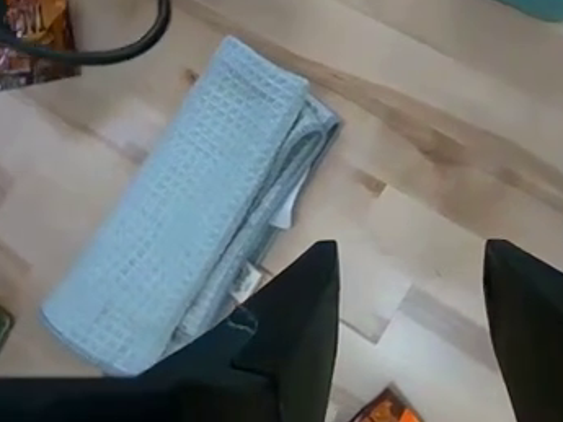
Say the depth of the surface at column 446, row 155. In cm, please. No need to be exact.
31 centimetres
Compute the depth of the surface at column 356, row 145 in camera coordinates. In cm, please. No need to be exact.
33 centimetres
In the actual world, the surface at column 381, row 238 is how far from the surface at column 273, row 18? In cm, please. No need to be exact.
17 centimetres
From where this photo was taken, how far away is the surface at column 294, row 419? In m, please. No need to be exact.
0.07 metres
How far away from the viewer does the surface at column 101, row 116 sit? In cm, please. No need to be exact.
40 centimetres
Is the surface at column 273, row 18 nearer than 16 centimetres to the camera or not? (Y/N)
N
